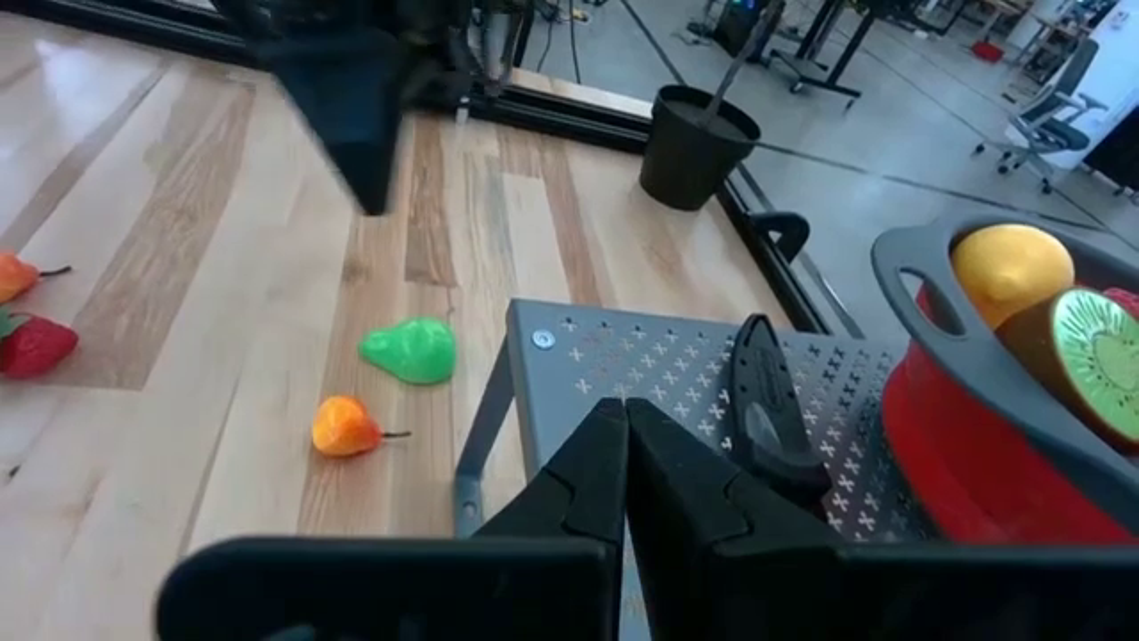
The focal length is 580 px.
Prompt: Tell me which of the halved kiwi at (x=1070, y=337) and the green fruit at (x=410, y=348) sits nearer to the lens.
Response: halved kiwi

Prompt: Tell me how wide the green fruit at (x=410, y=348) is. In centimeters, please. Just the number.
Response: 3.9

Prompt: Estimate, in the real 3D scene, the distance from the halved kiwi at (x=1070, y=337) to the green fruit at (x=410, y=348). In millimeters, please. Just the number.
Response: 315

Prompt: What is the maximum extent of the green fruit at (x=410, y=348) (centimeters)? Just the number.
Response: 5.9

